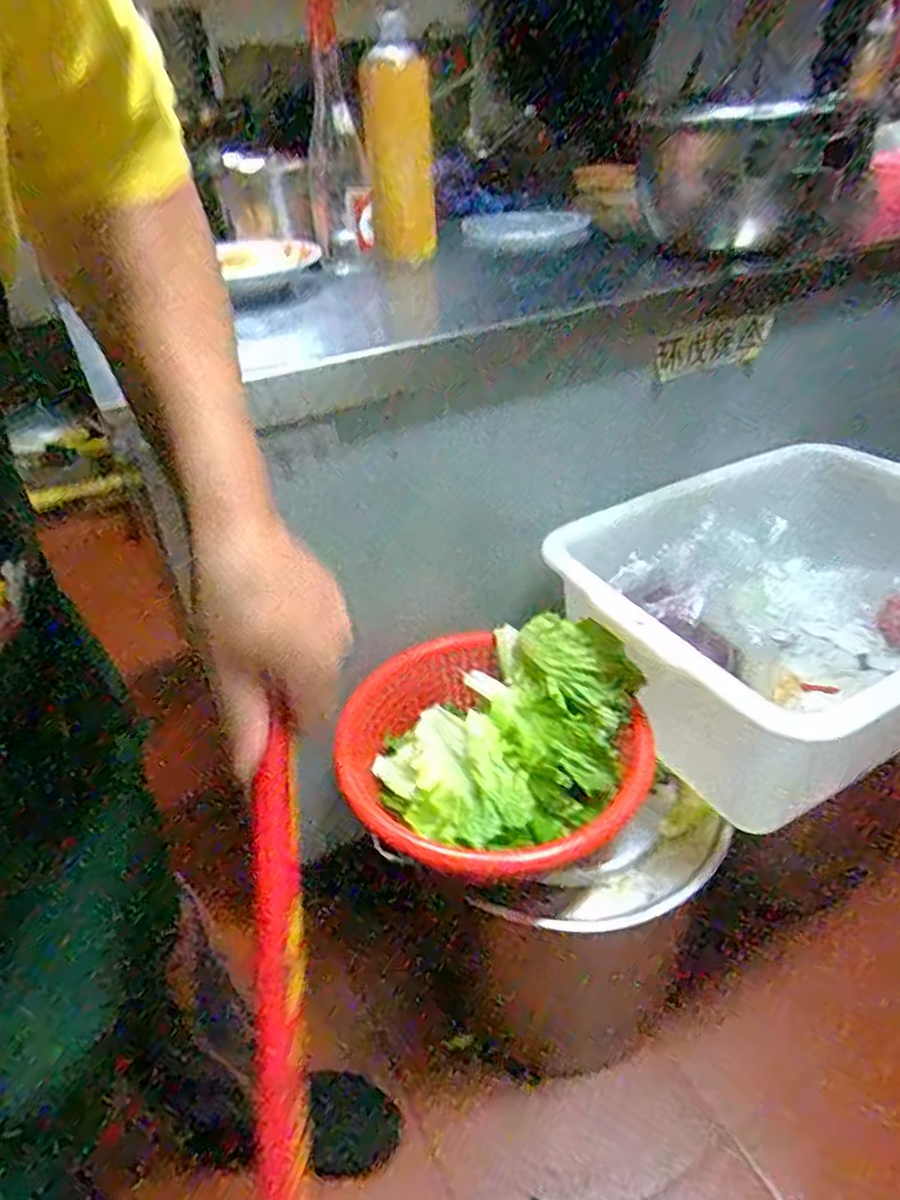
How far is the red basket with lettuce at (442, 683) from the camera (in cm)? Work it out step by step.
Endpoints: (334, 756), (656, 756)
Physical size ~ 32.1 cm
Size in the image = 656 - 334 = 322 px
Focal length ~ 720 px
Depth = focal length * physical size / size in the image = 720 * 32.1 / 322 = 71.8 cm
